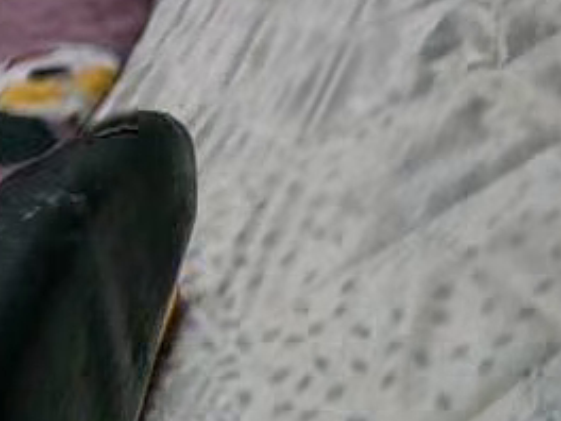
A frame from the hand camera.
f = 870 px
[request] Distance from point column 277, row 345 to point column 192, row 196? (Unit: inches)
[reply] They're about 10.0 in apart.
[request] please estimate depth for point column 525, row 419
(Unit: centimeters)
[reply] It's about 29.9 cm away.
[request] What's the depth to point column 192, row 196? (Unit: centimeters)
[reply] Somewhere near 10.9 cm.
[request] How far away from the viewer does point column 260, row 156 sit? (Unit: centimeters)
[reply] Maybe 46.8 cm.
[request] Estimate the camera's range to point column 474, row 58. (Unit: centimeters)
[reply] 50.0 cm, roughly.
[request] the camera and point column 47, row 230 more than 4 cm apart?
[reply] yes
